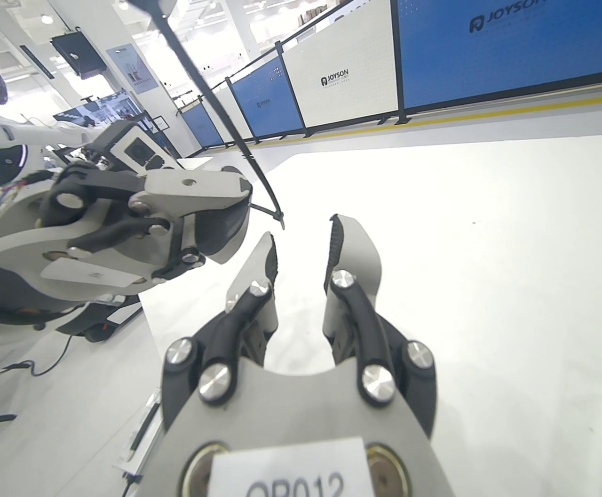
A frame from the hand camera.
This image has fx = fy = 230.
Estimate depth: point [422, 40]. Answer in m. A rough figure will do. Digits only. 1.7
the depth at point [75, 19], in m? A rough figure will do. Digits only. 2.8
how far behind point [216, 280], depth-wise, is point [79, 375], in m? A rough figure will do. Digits only. 0.9
For this image, is point [112, 310] less than 0.99 m away from the camera? nope
Who is nearer to the camera, point [80, 460] or point [290, 342]? point [290, 342]
